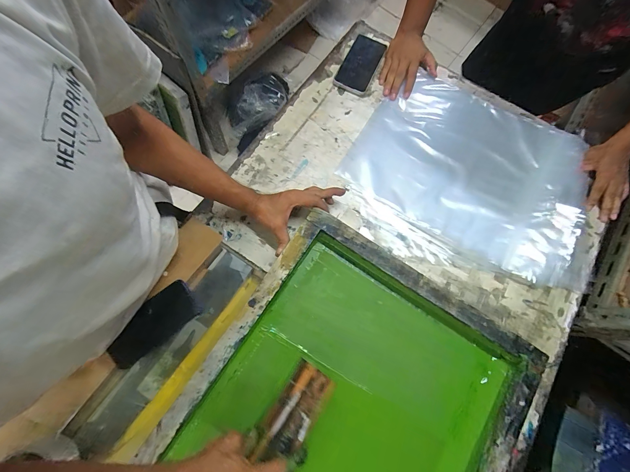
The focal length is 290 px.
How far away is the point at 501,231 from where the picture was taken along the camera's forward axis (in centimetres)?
57.7

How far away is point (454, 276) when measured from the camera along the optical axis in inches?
21.93

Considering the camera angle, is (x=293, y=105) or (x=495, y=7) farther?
(x=495, y=7)

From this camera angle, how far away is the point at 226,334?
0.45 meters

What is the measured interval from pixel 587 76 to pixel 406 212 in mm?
738

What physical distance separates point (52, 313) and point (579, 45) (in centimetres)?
110.0

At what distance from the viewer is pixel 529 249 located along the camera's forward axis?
1.816 ft

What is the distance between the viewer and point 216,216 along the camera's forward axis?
1.827ft

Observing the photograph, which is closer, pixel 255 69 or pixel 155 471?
pixel 155 471

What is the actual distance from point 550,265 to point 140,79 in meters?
0.69

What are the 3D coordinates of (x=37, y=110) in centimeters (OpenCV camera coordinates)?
(-18.1, -8.2, 18.9)

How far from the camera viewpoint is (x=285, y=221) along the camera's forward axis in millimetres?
512

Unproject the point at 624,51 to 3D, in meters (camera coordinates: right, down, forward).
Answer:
(0.745, -0.446, 0.698)

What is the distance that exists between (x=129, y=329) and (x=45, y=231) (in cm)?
33.2

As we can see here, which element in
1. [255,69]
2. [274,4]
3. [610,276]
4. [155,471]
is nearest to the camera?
[155,471]

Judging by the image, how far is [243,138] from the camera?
141.9 centimetres

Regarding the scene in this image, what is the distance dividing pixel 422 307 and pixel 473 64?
35.80 inches

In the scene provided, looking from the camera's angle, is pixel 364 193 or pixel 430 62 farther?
pixel 430 62

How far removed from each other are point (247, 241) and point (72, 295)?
306mm

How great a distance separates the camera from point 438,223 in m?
0.58

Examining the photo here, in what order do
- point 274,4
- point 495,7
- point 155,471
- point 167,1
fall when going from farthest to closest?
point 495,7 → point 274,4 → point 167,1 → point 155,471

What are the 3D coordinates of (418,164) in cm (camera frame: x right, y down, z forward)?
(21.9, -15.2, 61.2)

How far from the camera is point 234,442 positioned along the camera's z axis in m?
0.39
